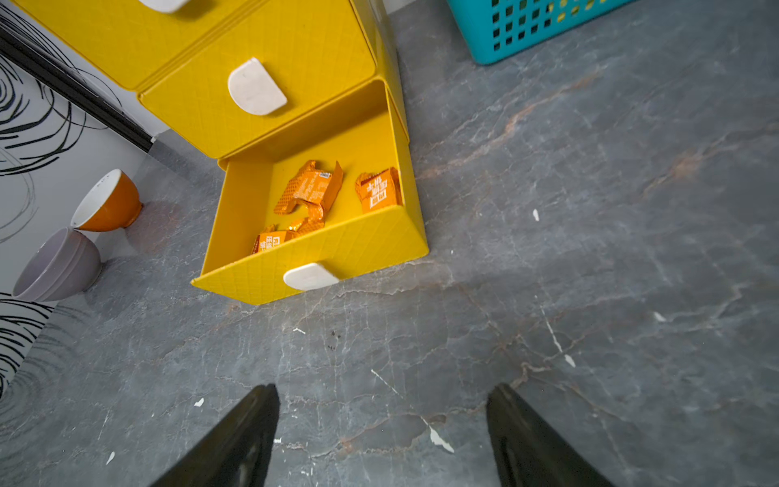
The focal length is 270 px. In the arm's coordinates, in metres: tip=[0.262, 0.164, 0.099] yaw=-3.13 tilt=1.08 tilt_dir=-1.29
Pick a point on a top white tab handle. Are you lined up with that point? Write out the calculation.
Top white tab handle: at (255, 92)
Where the gripper would land if lowered straight down: (450, 408)
Gap right in the picture ≈ -0.095 m
Gap up in the picture ≈ 0.194 m
Picture right, in the arm's axes = (cos(yaw), sin(yaw)) = (cos(-3.13), sin(-3.13)) = (-1.000, -0.012)
Picture up, in the arm's axes = (-sin(yaw), cos(yaw)) = (0.012, -1.000)
Move = gap right * picture right + gap up * picture up = -0.095 * (-1.000, -0.012) + 0.194 * (0.012, -1.000) = (0.097, -0.193) m
Goal = tip + move = (0.262, 0.164) + (0.097, -0.193) = (0.359, -0.029) m
Length of the move = sqrt(0.097^2 + (-0.193)^2) = 0.216 m
Lined up (within 0.02 m)? 0.216 >= 0.02, so no
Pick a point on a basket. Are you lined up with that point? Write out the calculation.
Basket: at (501, 26)
Where the gripper would land if lowered straight down: (450, 408)
Gap right in the picture ≈ 0.091 m
Gap up in the picture ≈ 0.270 m
Picture right, in the arm's axes = (cos(yaw), sin(yaw)) = (cos(-3.13), sin(-3.13)) = (-1.000, -0.012)
Picture up, in the arm's axes = (-sin(yaw), cos(yaw)) = (0.012, -1.000)
Move = gap right * picture right + gap up * picture up = 0.091 * (-1.000, -0.012) + 0.270 * (0.012, -1.000) = (-0.088, -0.271) m
Goal = tip + move = (0.262, 0.164) + (-0.088, -0.271) = (0.174, -0.107) m
Length of the move = sqrt((-0.088)^2 + (-0.271)^2) = 0.285 m
Lined up (within 0.02 m)? 0.285 >= 0.02, so no
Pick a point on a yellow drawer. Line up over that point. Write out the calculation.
Yellow drawer: at (128, 37)
Where the gripper would land if lowered straight down: (450, 408)
Gap right in the picture ≈ -0.148 m
Gap up in the picture ≈ 0.200 m
Picture right, in the arm's axes = (cos(yaw), sin(yaw)) = (cos(-3.13), sin(-3.13)) = (-1.000, -0.012)
Picture up, in the arm's axes = (-sin(yaw), cos(yaw)) = (0.012, -1.000)
Move = gap right * picture right + gap up * picture up = -0.148 * (-1.000, -0.012) + 0.200 * (0.012, -1.000) = (0.150, -0.198) m
Goal = tip + move = (0.262, 0.164) + (0.150, -0.198) = (0.412, -0.034) m
Length of the move = sqrt(0.150^2 + (-0.198)^2) = 0.248 m
Lined up before the move (within 0.02 m)? 0.248 >= 0.02, so no
